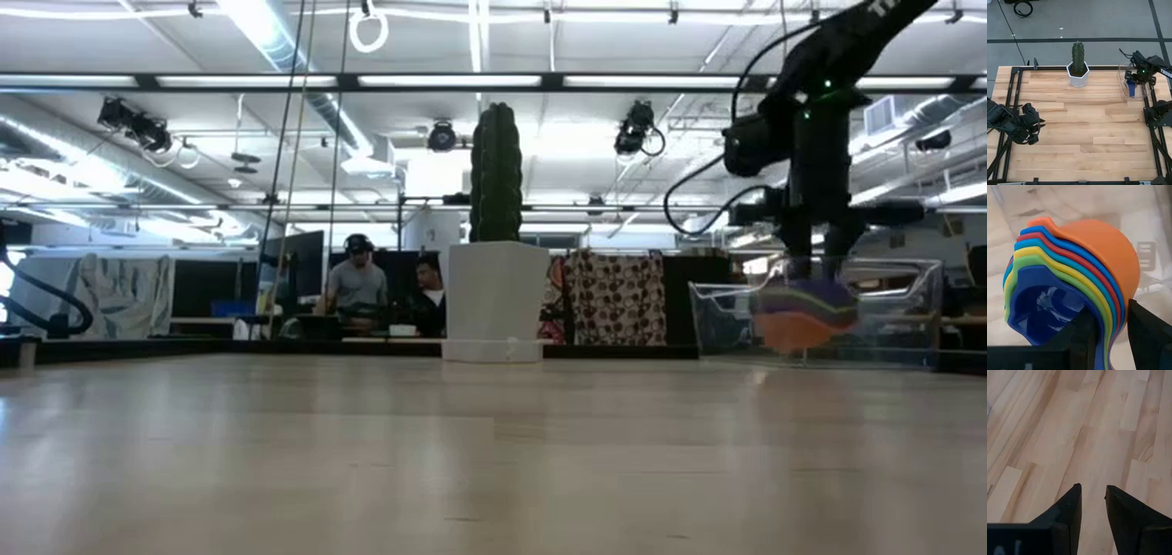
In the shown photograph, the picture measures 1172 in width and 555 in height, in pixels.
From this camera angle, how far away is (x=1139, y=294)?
0.20 m

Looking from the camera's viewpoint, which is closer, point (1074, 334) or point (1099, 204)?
point (1074, 334)

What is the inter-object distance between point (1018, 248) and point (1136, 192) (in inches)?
5.27

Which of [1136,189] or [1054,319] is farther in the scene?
[1136,189]

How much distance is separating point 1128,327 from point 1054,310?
0.05 meters

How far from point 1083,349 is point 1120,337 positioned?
0.564ft

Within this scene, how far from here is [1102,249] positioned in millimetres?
90

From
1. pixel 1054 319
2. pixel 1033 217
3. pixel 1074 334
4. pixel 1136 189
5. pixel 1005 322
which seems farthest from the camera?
pixel 1005 322

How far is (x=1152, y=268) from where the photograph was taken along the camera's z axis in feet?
0.61

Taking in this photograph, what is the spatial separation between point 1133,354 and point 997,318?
19.2 cm

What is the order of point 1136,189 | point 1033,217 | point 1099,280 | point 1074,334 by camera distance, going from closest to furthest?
point 1074,334, point 1099,280, point 1136,189, point 1033,217

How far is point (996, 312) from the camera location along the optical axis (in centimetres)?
22.8

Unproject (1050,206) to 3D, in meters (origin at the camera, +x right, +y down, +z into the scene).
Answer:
(-0.029, -0.072, 0.185)

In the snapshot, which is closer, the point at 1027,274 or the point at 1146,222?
the point at 1027,274

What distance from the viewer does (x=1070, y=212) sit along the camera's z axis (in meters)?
0.18

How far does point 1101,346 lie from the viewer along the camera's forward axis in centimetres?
9.5

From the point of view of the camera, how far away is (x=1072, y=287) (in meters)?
0.09

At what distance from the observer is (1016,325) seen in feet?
0.36

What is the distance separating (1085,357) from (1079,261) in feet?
0.14

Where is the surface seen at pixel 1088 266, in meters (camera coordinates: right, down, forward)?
(0.004, -0.005, 0.084)

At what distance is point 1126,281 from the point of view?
0.10 metres

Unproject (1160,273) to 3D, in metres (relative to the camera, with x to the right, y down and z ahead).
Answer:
(0.087, -0.004, 0.186)

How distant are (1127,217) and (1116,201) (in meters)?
0.02
